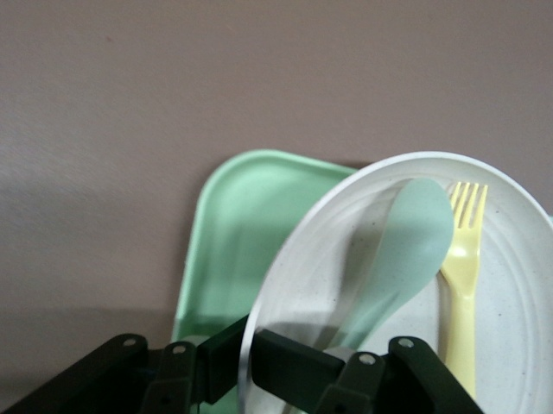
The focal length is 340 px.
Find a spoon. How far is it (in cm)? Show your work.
Pixel: (417, 235)
Edges: (377, 328), (438, 185)
Apparent span = sqrt((438 - 377)^2 + (328 - 185)^2) = 155 px
Real span: about 7.1 cm
Distance from the camera = focal length * real span / apparent span = 340 * 7.1 / 155 = 15.6 cm
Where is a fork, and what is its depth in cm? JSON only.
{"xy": [461, 263], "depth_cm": 16.1}
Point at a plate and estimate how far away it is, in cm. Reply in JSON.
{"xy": [302, 297], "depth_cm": 14.8}
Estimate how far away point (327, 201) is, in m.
0.13
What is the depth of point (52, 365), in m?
0.15
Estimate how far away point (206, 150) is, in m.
0.17
